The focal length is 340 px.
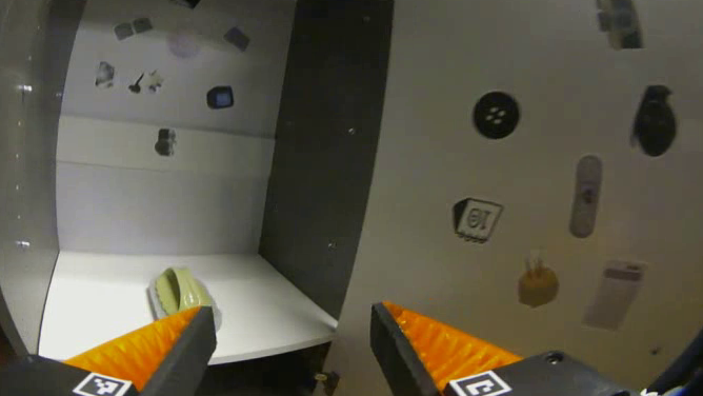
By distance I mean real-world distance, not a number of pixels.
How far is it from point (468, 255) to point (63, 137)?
20.82 inches

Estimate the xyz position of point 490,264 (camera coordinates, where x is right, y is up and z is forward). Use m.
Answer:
(0.110, -0.061, 0.244)

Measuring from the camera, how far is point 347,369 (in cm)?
35.3

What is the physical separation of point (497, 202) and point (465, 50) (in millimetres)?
148

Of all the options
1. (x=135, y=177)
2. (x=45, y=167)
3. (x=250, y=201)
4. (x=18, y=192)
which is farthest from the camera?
(x=250, y=201)

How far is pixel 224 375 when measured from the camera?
44.5cm

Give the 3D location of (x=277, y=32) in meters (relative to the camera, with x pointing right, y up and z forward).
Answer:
(-0.120, 0.322, 0.502)

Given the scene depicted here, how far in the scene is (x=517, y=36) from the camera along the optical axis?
0.217 meters

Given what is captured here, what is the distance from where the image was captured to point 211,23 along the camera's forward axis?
434 mm

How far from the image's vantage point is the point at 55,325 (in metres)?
0.223

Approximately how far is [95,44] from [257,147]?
0.330 metres

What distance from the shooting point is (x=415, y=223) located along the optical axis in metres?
0.306

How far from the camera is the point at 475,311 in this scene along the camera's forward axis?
0.250 m

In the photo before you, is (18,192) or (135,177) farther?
(135,177)

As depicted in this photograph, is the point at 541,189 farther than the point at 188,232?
No

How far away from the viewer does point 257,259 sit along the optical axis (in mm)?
564

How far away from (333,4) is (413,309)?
463 millimetres

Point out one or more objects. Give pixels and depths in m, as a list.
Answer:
- grey cabinet (16, 113): 0.162 m
